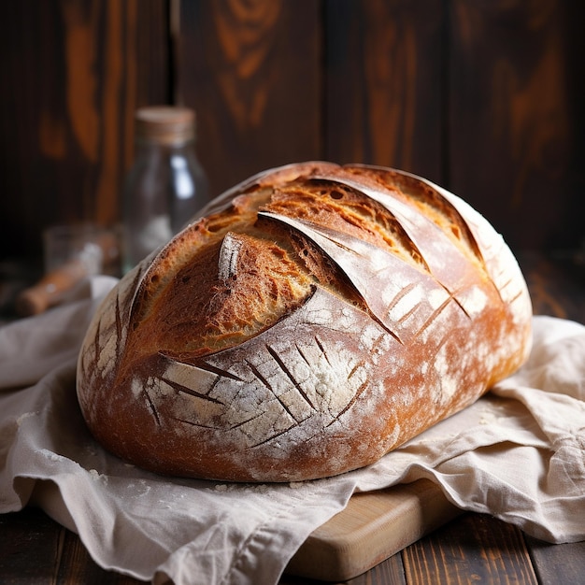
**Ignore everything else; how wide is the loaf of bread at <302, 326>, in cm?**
Approx. 16.8 cm.

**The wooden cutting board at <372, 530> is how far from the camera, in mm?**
Approx. 759 mm.

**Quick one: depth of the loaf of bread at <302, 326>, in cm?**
Approx. 79.5 cm.

